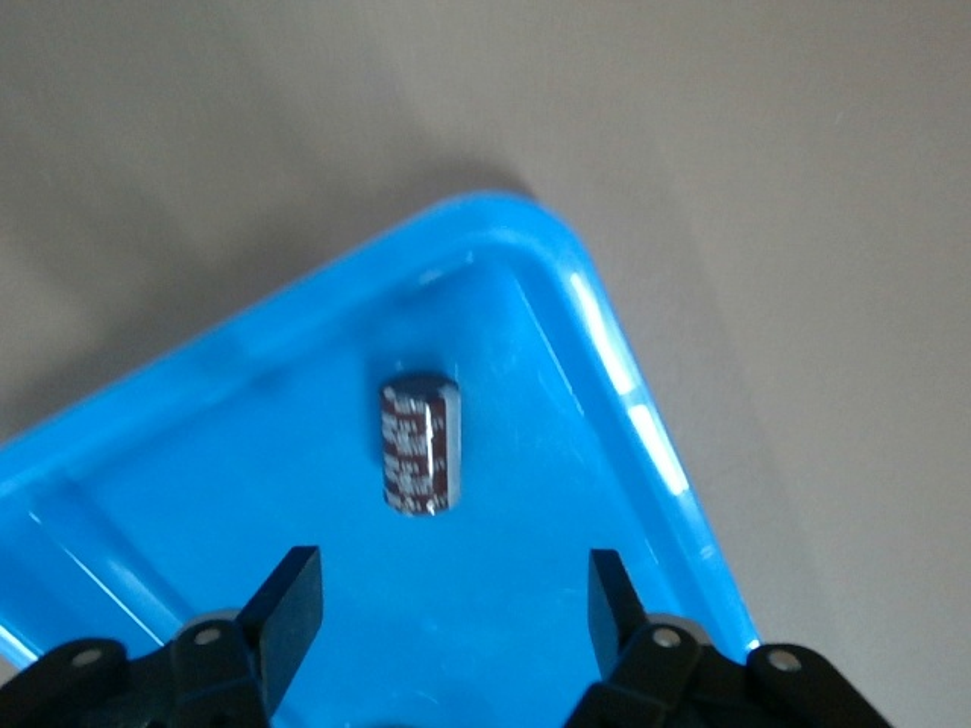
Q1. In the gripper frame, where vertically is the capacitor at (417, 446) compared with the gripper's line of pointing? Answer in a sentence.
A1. Looking through the wrist camera, the vertical separation between the gripper's forward line and the capacitor at (417, 446) is 31 mm up.

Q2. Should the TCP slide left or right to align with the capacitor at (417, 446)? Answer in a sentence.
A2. In the photo, the capacitor at (417, 446) is found to the left of the gripper.

